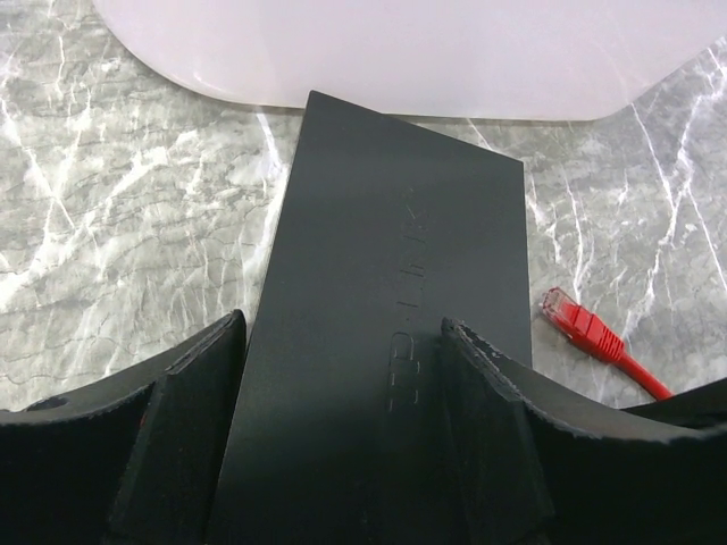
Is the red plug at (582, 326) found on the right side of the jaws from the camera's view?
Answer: yes
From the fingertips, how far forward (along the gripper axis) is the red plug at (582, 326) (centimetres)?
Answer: 2.4 centimetres
